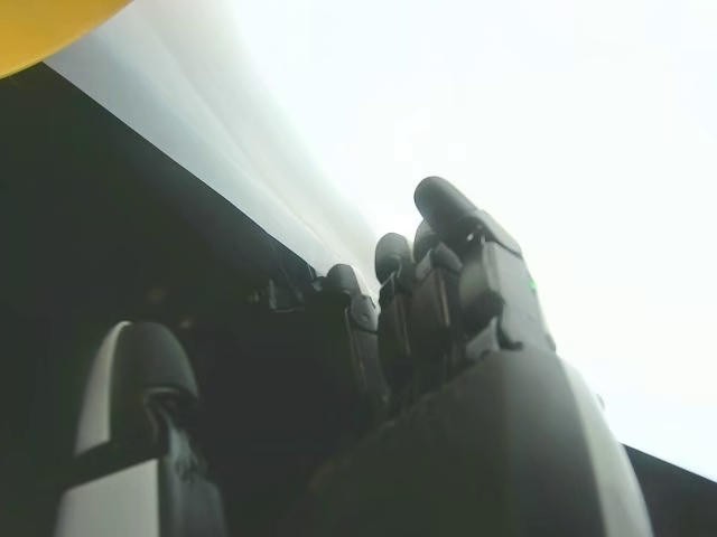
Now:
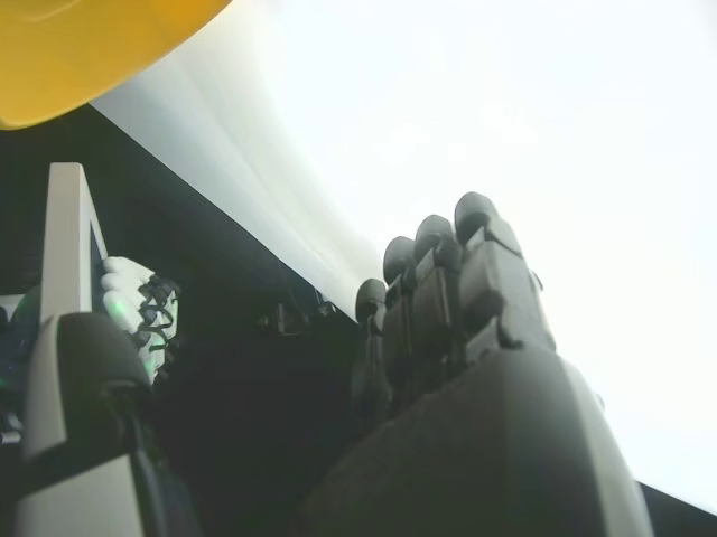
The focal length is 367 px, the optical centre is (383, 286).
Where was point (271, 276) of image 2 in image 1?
[261, 251]
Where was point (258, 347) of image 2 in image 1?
[250, 324]
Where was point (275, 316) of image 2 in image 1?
[266, 292]
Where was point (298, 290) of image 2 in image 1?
[290, 265]
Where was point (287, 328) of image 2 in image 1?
[279, 304]
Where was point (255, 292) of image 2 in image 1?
[245, 268]
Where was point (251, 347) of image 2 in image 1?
[243, 324]
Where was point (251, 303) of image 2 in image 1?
[241, 280]
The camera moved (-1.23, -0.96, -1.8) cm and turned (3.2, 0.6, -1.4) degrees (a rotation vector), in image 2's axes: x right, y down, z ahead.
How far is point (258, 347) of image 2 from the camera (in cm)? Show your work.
In image 1: (250, 324)
Lens distortion: small
Corrected for the turn = (250, 324) rotated by (-3.2, -0.6, 1.4) degrees = (244, 342)
Disparity in x = 244 - 258 = -14 px
Pixels from centre = 244 - 383 = -139 px
Depth = (focal length * move right - pixels from centre * move ahead) / disparity = (367 * (-1.23) - (-139) * (-1.8)) / (-14) = (-451.41 - 250.2) / (-14) = -701.61 / (-14) = 50.1 cm
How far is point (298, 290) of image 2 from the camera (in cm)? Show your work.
In image 1: (290, 265)
Lens distortion: small
Corrected for the turn = (290, 265) rotated by (-3.2, -0.6, 1.4) degrees = (286, 283)
Disparity in x = 286 - 298 = -12 px
Pixels from centre = 286 - 383 = -97 px
Depth = (focal length * move right - pixels from centre * move ahead) / disparity = (367 * (-1.23) - (-97) * (-1.8)) / (-12) = (-451.41 - 174.6) / (-12) = -626.01 / (-12) = 52.2 cm
